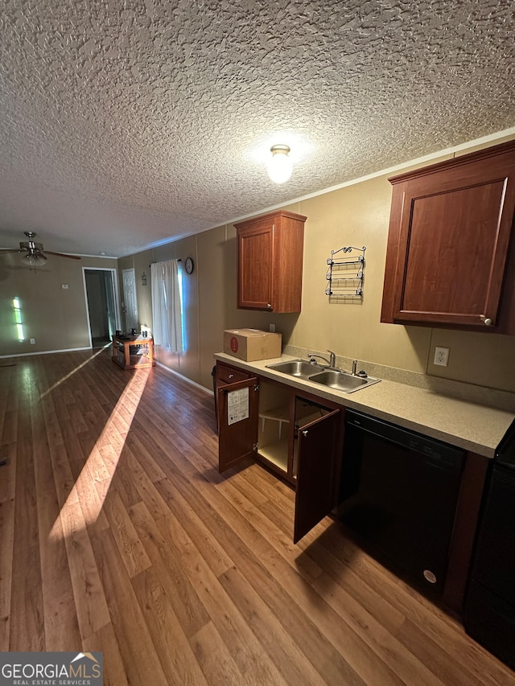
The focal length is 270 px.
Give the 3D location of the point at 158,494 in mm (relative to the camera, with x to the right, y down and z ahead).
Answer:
(-753, 1162, 2035)

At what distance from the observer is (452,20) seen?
2.82 ft

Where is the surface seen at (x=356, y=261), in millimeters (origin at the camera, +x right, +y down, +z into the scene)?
(791, -652, 2137)

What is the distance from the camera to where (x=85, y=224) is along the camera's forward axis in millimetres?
3627

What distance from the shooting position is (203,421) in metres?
3.23

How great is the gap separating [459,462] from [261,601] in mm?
1168

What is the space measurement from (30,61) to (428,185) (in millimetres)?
1860

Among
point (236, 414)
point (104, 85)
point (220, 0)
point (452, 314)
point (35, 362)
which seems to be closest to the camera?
point (220, 0)

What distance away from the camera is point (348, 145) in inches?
64.6

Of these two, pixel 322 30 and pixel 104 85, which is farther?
pixel 104 85

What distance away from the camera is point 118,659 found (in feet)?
3.60

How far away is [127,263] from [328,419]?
648 centimetres

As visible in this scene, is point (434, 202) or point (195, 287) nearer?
point (434, 202)

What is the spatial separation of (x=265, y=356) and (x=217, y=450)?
105cm

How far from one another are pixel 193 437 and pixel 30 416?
2.15 metres

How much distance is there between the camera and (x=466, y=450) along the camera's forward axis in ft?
3.87

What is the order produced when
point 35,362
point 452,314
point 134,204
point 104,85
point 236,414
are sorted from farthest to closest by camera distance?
point 35,362 → point 134,204 → point 236,414 → point 452,314 → point 104,85

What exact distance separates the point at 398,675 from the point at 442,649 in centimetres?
25

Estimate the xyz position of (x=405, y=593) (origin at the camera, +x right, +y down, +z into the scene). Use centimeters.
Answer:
(78, 131, 140)

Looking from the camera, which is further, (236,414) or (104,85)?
(236,414)

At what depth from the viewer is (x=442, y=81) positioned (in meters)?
1.11

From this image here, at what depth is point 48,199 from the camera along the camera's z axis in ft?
8.75

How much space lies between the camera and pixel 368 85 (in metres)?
1.14
